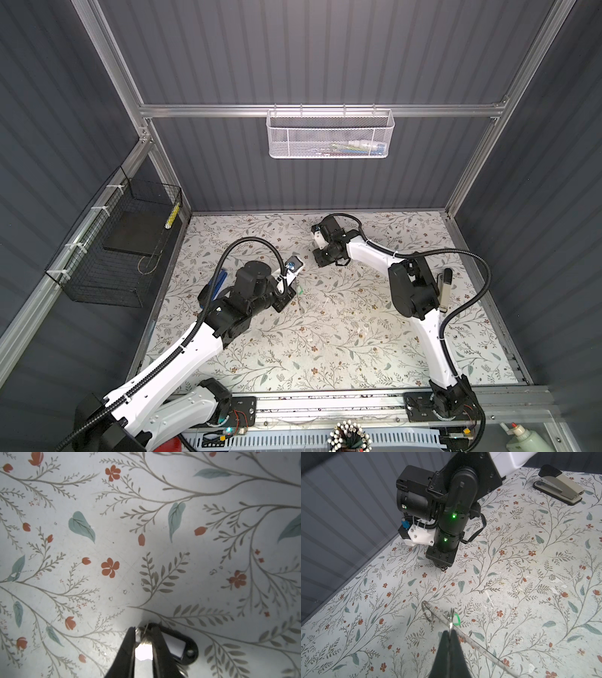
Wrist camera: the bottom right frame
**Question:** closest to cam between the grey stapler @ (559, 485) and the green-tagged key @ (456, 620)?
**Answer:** When the grey stapler @ (559, 485) and the green-tagged key @ (456, 620) are compared by distance to the camera, the closer is the green-tagged key.

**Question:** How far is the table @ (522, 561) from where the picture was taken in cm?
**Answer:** Seen from the camera, the table @ (522, 561) lies at a depth of 34.0 cm.

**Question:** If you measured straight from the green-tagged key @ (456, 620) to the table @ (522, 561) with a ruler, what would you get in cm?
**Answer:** The segment joining the green-tagged key @ (456, 620) and the table @ (522, 561) has a length of 22.6 cm.

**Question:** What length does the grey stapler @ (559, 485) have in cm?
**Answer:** The overall length of the grey stapler @ (559, 485) works out to 13.8 cm.

